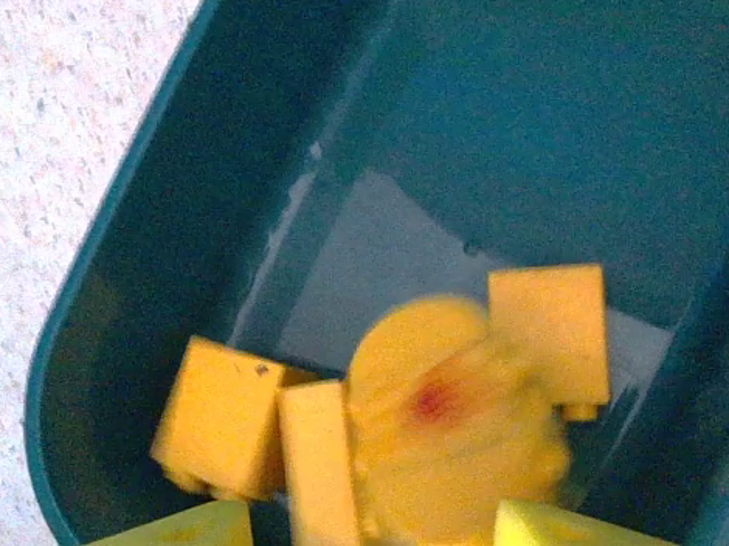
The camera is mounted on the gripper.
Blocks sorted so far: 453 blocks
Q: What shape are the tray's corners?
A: The visible corner of the tray is rounded.
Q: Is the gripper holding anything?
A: The gripper's jaws look open, and it doesn't clearly hold anything.
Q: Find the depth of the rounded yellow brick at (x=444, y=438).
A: approximately 14.8 cm
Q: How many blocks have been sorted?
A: So far, 453 blocks have been sorted.
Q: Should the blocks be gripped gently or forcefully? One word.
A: Gently
